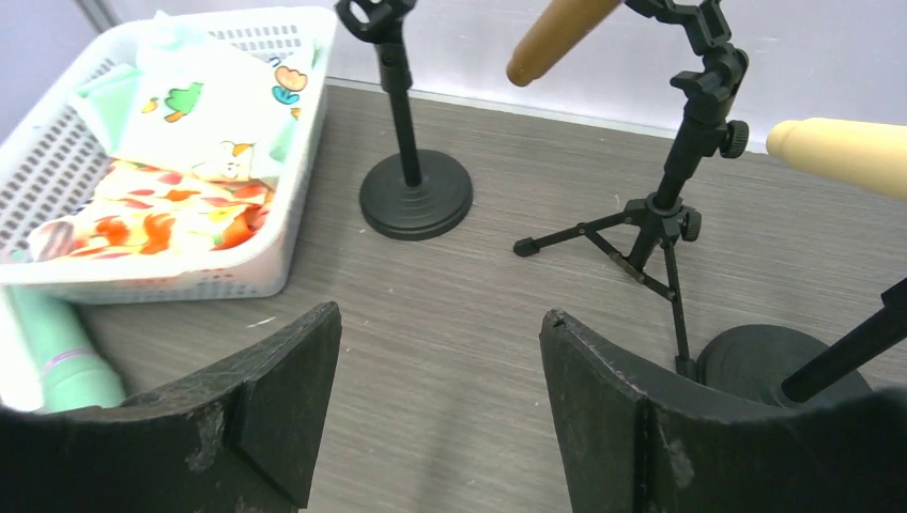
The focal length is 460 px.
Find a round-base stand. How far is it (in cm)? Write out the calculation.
Pixel: (417, 213)
Endpoints: (359, 195), (472, 195)
Size in pixels = 472 - 359 = 113 px
Real size: about 10.8 cm
Distance = focal length * real size / size in pixels = 460 * 10.8 / 113 = 44.0 cm
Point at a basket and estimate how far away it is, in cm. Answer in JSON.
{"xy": [55, 160], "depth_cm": 41.6}
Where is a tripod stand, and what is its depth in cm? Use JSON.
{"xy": [665, 219], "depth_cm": 31.1}
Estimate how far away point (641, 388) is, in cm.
8.2
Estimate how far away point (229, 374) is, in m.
0.089
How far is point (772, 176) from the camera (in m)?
0.443
